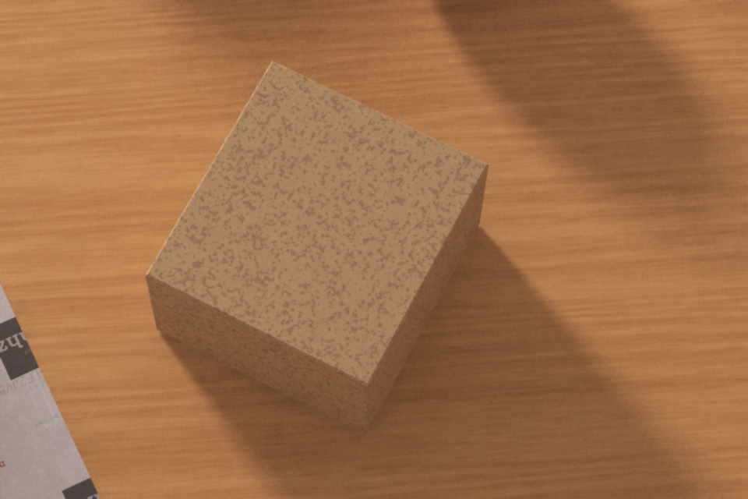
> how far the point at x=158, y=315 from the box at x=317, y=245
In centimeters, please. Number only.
8.2
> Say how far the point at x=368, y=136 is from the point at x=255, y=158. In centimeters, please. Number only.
4.7
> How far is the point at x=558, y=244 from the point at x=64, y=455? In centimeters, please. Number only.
23.1
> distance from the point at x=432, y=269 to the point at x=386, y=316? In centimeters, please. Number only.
2.8
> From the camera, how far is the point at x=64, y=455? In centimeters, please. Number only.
98.8
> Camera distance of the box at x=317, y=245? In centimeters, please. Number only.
95.1
